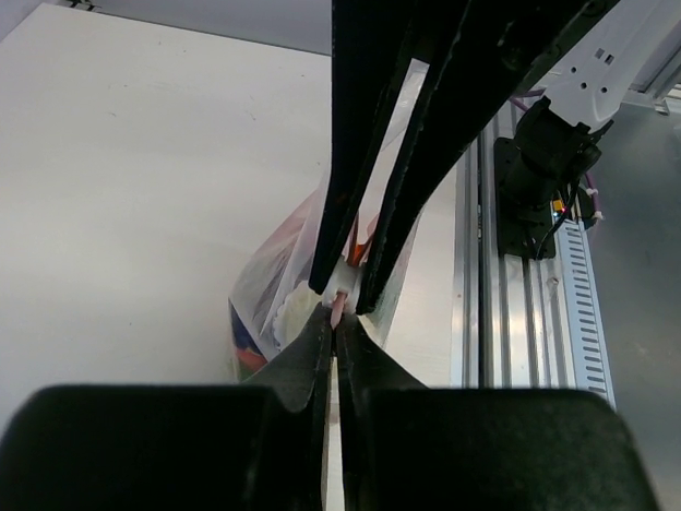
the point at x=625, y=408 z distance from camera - 17 inches.
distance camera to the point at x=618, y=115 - 27 inches.
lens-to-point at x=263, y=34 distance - 30 inches.
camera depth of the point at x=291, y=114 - 24 inches.
